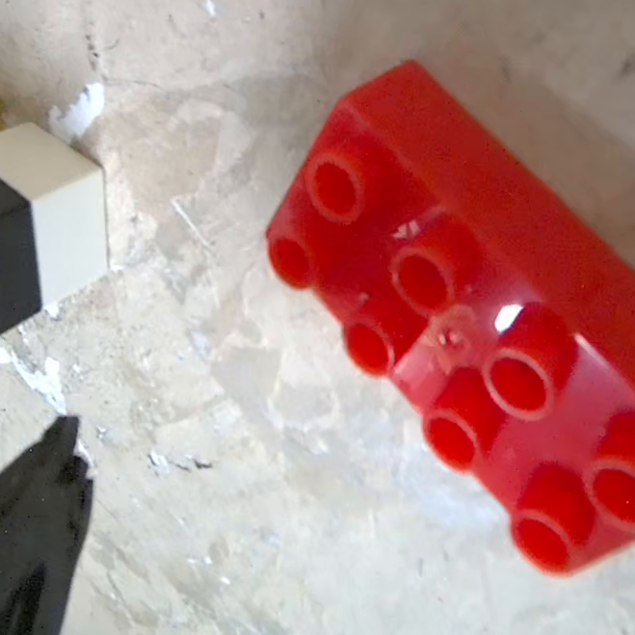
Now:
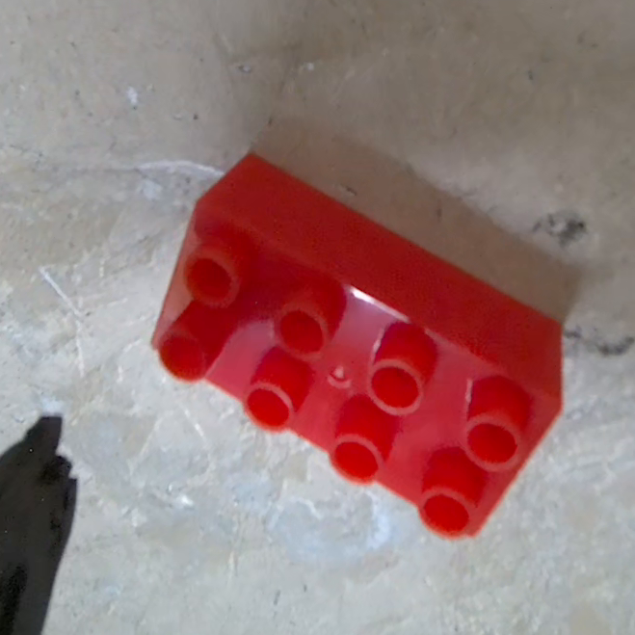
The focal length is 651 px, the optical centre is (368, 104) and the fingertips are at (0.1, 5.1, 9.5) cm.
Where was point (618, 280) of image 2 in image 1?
out of view
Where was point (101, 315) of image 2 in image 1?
[222, 243]
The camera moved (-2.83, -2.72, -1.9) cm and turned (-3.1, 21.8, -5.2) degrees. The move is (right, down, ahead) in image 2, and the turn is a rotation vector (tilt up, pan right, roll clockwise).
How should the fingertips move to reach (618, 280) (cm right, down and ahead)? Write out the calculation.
Match in image 1: out of view, so can't triangulate
Estimated depth ≈ 11.0 cm
Right of the camera ≈ 4.2 cm
Down from the camera ≈ 2.8 cm
From the fingertips = (right, down, depth) − fingertips = (4.2, 2.8, 11.0) − (0.1, 5.1, 9.5) = (4.1, -2.3, 1.5) cm
Between the fingers? no
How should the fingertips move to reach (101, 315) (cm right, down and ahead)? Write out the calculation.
Match in image 1: (222, 243)
Lens distortion: small
With the camera's turn undone = (222, 243) rotated by (3.1, -21.8, 5.2) degrees = (-88, 200)
Shift in x = -88 − 101 = -189 px
Pixels from centre = -88 − 368 = -456 px
Depth = (focal length × move right − pixels from centre × move ahead) ÷ shift = (651 × (-2.83) − (-456) × (-1.9)) ÷ (-189) = (-1842.33 − 866.4) ÷ (-189) = -2708.73 ÷ (-189) = 14.3 cm
Right of the camera ≈ -5.9 cm
Down from the camera ≈ 4.3 cm
From the fingertips = (right, down, depth) − fingertips = (-5.9, 4.3, 14.3) − (0.1, 5.1, 9.5) = (-6.0, -0.8, 4.8) cm
Between the fingers? no
